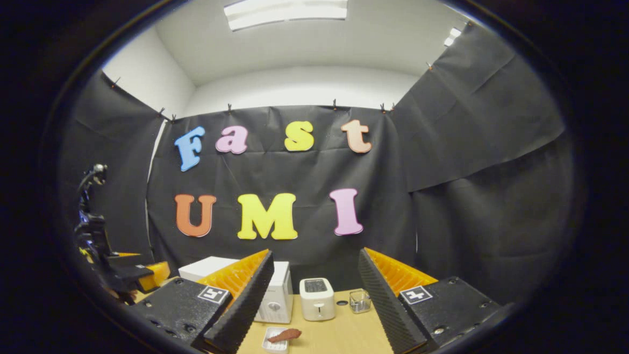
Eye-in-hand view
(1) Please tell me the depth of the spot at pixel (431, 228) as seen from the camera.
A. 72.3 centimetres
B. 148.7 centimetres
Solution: A
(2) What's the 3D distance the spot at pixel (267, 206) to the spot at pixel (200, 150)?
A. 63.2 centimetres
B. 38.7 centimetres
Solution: A
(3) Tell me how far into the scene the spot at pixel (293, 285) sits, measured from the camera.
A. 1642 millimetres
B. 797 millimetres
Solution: B
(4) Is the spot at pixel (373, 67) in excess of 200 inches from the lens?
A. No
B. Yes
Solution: A
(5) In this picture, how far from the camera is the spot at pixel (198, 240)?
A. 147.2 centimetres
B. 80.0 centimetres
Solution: B
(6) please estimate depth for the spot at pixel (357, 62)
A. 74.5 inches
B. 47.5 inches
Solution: A
